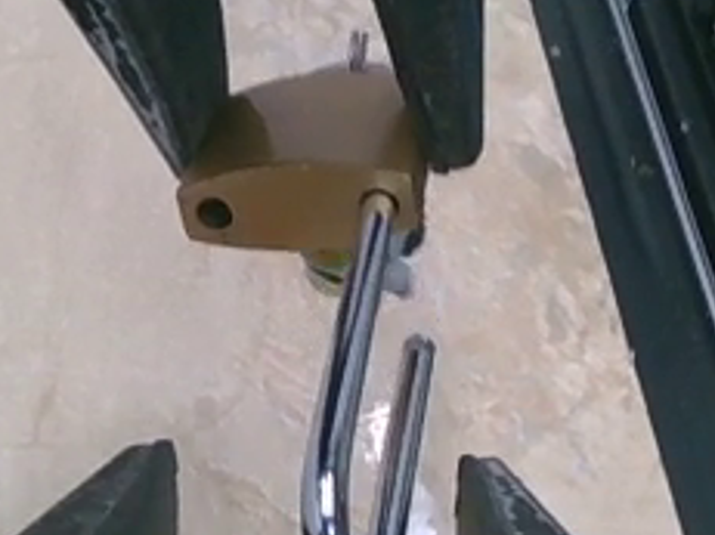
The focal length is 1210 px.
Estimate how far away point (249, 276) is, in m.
0.362
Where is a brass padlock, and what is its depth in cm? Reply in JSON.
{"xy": [283, 171], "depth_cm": 14.7}
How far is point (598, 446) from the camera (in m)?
0.353
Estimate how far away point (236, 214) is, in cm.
15.1
